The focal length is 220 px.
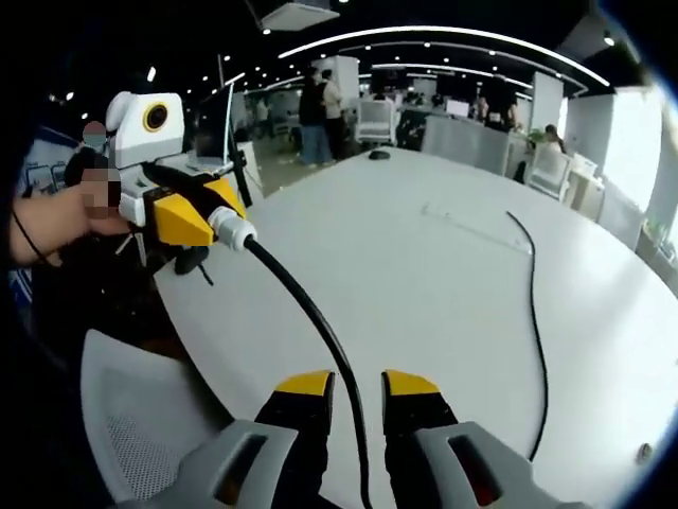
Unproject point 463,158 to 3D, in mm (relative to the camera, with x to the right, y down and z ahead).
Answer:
(557, -513, 908)

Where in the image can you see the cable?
(317,317)

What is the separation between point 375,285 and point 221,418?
0.32m

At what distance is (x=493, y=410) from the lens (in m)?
0.19

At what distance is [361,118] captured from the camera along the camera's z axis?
2270 millimetres

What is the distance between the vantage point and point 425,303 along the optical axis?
1.093 ft

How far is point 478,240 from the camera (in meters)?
0.45

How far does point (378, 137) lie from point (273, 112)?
319.2 cm

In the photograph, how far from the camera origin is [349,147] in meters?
3.28

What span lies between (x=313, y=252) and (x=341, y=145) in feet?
11.11

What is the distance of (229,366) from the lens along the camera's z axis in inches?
10.26

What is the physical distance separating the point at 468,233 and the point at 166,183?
545 mm

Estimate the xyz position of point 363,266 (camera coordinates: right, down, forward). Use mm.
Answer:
(26, 6, 402)

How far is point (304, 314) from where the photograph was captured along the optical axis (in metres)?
0.33

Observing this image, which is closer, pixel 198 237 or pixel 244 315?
pixel 198 237

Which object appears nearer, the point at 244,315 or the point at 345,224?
the point at 244,315

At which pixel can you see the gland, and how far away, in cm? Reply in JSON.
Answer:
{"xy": [229, 229], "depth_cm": 10.2}

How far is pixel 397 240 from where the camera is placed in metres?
0.46

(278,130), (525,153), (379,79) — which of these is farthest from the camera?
(278,130)
